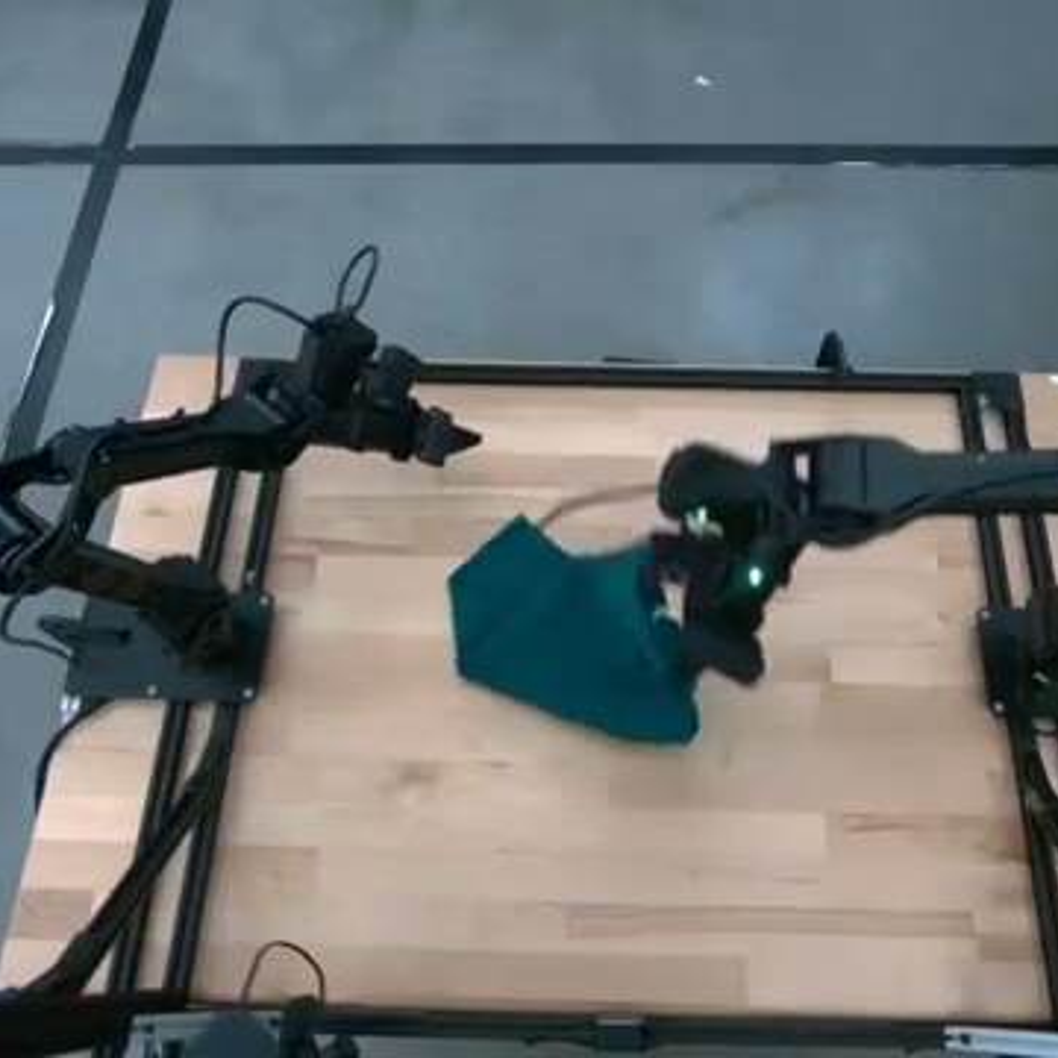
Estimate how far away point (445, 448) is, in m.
0.93
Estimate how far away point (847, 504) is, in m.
0.68
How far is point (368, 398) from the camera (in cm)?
95.1
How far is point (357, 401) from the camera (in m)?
0.95
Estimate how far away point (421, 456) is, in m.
0.93
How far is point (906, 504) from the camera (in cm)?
67.3
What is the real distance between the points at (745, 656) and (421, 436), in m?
0.41
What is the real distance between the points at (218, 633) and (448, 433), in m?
0.31
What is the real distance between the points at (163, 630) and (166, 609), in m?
0.08
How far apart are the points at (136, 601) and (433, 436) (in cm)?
31.0
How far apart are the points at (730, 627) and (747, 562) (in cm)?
5.6
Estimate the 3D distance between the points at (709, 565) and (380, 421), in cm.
39.7
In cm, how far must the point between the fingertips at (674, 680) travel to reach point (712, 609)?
8.9
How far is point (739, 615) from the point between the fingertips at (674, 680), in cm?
10.1
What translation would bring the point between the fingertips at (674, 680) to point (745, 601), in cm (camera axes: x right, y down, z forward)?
5.3, -7.6, -6.7
